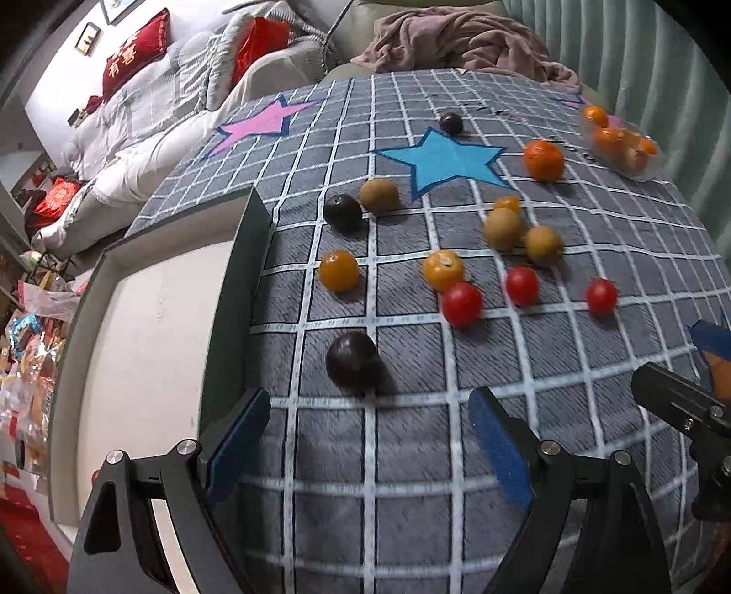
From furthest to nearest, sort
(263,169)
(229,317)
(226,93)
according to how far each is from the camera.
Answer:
(226,93) → (263,169) → (229,317)

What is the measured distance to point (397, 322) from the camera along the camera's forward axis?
148mm

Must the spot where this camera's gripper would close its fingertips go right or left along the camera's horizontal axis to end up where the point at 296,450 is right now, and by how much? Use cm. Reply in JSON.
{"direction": "left", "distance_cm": 3.5}

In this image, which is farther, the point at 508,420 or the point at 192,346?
the point at 192,346

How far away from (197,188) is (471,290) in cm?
32.8

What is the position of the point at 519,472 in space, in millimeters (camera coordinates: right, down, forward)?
(43, 46, 63)

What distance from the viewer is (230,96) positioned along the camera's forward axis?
66.7 cm

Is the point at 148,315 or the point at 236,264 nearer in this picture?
the point at 236,264

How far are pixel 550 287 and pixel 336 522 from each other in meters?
0.171

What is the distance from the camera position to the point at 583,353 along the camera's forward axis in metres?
0.121

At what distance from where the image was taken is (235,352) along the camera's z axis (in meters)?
0.139

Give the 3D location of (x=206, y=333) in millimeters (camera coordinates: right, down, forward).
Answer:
(-104, 14, 160)

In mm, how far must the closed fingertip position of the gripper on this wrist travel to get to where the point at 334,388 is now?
17

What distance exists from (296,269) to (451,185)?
0.133 metres

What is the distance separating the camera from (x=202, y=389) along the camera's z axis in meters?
0.105

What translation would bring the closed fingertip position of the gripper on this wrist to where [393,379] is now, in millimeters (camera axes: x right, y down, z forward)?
(12, -3, 2)

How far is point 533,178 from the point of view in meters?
0.194

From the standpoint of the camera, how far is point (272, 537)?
9.9cm

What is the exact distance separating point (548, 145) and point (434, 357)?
203mm

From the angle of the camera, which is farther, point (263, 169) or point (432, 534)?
point (263, 169)

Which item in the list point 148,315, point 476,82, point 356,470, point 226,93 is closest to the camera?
point 356,470

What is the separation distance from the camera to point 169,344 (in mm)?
160

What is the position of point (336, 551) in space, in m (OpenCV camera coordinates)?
(-0.015, 0.109, 0.094)

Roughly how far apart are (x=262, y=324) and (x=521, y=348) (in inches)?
5.70

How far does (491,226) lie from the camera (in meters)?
0.152

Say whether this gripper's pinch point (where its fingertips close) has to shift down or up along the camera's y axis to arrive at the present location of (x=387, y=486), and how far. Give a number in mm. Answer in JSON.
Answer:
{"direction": "down", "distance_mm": 42}

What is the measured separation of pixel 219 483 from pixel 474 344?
12.6 cm
